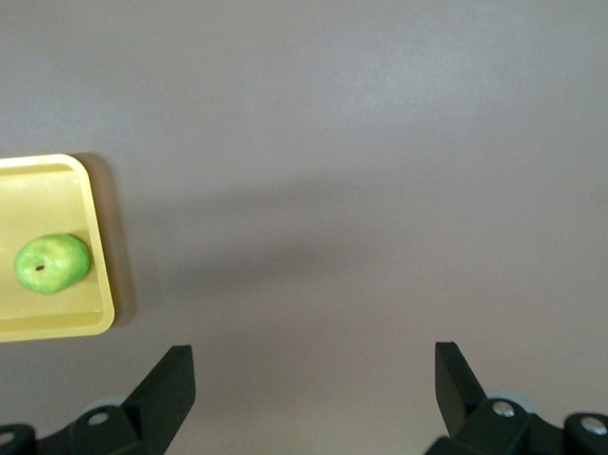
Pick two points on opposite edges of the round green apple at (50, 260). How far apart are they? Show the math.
True size: about 7.5 cm
Edges: (39, 238), (64, 288)
Apparent size = sqrt((64 - 39)^2 + (288 - 238)^2) = 56 px
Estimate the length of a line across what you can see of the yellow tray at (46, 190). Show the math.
True size: about 26.5 cm
Edges: (57, 155), (57, 336)
Apparent size = 336 - 155 = 181 px
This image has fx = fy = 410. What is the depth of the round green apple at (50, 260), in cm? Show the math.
Depth = focal length * true size / apparent size = 410 * 7.5 / 56 = 54.9 cm
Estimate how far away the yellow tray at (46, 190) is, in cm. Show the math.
Depth = focal length * true size / apparent size = 410 * 26.5 / 181 = 60.0 cm
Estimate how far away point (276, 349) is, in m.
0.623
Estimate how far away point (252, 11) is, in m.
0.537
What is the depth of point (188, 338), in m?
0.623
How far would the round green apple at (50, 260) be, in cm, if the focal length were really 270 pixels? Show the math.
Depth = focal length * true size / apparent size = 270 * 7.5 / 56 = 36.2 cm
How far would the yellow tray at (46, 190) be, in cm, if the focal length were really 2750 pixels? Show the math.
Depth = focal length * true size / apparent size = 2750 * 26.5 / 181 = 402.6 cm
